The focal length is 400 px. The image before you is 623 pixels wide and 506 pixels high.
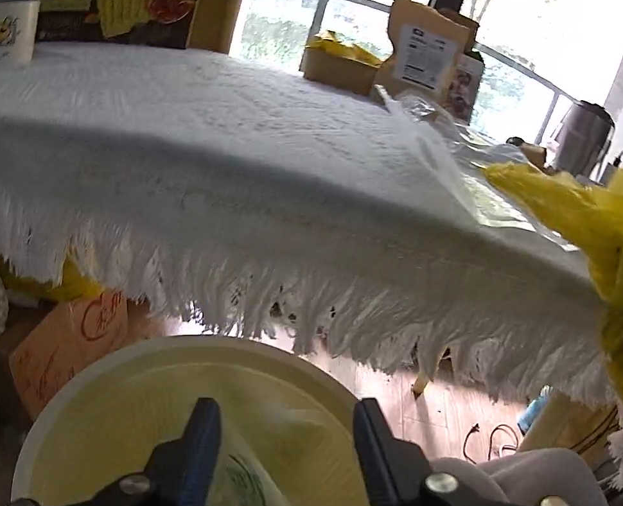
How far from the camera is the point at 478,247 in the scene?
0.213m

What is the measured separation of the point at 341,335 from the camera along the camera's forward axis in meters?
0.249

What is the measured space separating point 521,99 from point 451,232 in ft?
8.202

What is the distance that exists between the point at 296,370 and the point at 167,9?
2.167ft

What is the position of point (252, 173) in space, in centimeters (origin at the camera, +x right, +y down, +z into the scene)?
(-3.0, -4.2, 20.2)

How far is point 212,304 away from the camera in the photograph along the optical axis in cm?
24.0

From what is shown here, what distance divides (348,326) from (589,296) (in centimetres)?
17.2

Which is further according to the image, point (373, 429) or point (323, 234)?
point (323, 234)

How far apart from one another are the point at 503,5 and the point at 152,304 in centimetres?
267.4

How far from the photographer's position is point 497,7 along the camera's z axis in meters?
1.928

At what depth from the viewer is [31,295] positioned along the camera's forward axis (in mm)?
560

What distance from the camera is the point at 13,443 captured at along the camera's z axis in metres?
0.575

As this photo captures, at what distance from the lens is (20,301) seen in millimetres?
546

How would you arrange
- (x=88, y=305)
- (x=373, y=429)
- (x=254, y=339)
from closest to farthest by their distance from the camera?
(x=373, y=429)
(x=254, y=339)
(x=88, y=305)

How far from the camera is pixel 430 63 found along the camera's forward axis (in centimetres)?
55.6

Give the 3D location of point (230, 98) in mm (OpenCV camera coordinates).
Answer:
(-69, -139, 327)

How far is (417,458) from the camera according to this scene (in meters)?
0.083

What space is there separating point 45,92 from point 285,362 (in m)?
0.281

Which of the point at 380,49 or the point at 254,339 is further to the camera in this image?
the point at 380,49

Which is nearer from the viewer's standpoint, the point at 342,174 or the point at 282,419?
the point at 342,174

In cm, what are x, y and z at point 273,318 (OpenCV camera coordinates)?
(-2.4, 4.1, 24.6)

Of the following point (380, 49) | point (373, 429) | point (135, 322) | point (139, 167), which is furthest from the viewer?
point (380, 49)

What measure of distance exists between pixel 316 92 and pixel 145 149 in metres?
0.349
